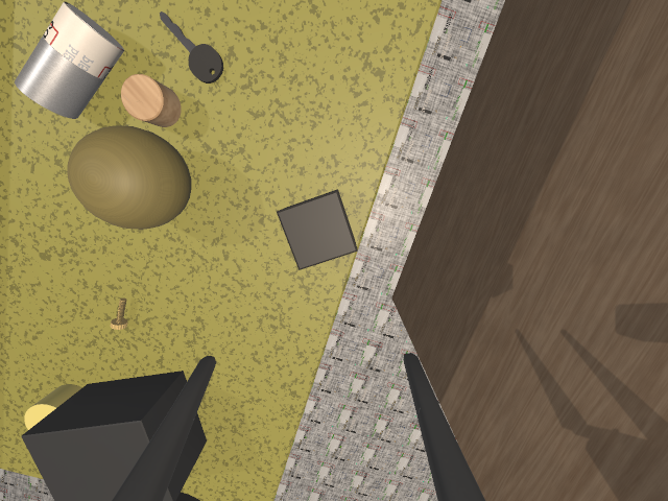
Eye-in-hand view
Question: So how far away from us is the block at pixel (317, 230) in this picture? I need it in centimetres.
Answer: Roughly 18.1 cm from the viewpoint.

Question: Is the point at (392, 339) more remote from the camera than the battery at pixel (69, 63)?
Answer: yep

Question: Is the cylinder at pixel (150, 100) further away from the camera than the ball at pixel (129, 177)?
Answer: yep

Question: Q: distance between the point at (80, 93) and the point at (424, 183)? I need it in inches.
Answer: 42.0 in

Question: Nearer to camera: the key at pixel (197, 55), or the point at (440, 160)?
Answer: I'd say the key at pixel (197, 55).

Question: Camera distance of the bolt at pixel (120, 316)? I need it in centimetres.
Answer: Its depth is about 23.8 cm.

